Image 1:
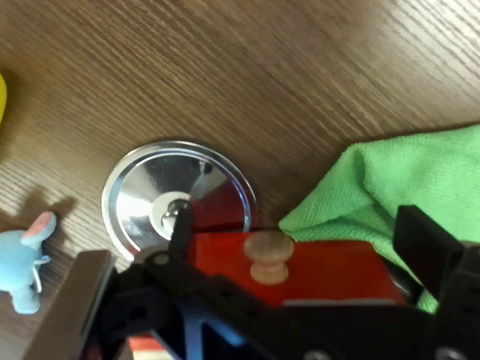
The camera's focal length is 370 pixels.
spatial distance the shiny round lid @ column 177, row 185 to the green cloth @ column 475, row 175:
16.7 centimeters
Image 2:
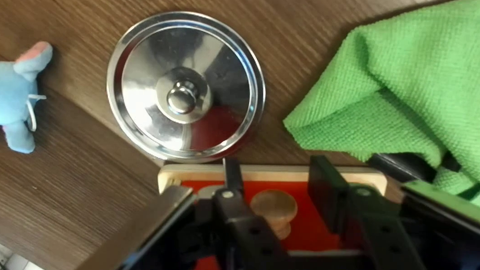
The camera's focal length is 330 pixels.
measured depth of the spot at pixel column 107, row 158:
23.6 centimeters
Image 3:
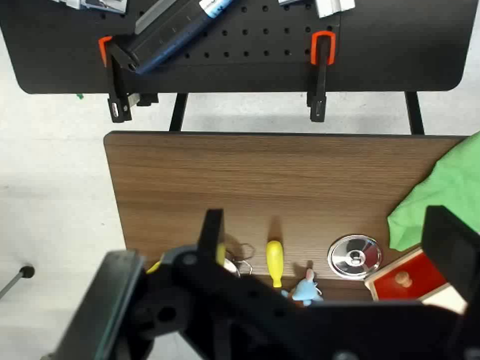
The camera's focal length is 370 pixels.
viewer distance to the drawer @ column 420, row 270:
61.3 centimeters
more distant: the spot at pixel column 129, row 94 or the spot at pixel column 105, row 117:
the spot at pixel column 105, row 117
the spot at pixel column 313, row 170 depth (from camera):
59.5 centimeters
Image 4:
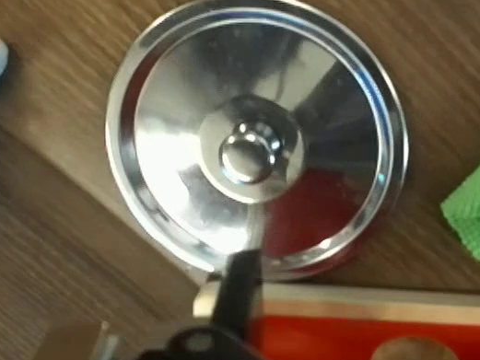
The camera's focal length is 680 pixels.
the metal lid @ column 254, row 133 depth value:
22.0 centimeters
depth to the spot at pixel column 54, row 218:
25.6 centimeters
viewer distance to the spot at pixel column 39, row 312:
27.3 centimeters
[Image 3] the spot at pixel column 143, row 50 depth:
50.3 centimeters
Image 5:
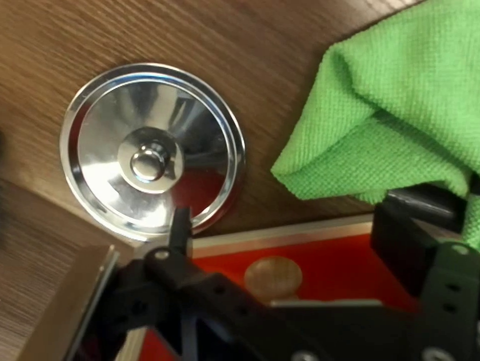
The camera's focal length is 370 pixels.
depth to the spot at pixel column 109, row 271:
10.6 centimeters
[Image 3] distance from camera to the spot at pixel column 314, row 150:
57.9 centimeters
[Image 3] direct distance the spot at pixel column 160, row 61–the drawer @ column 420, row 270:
53.7 centimeters
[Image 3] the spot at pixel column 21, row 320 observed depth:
220.8 centimeters
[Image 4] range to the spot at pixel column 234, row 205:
23.3 centimeters
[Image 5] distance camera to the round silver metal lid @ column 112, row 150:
19.4 centimeters
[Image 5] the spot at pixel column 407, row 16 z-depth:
15.9 centimeters
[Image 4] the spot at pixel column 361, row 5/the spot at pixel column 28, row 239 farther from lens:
the spot at pixel column 28, row 239
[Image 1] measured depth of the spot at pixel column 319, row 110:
20.2 centimeters
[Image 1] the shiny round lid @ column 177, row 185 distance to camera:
22.4 centimeters
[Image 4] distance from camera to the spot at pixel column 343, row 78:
20.7 centimeters
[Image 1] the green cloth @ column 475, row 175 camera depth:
19.8 centimeters
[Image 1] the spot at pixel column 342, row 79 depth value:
19.5 centimeters
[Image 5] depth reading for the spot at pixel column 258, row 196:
20.4 centimeters
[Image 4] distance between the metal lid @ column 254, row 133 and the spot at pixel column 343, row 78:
3.4 centimeters
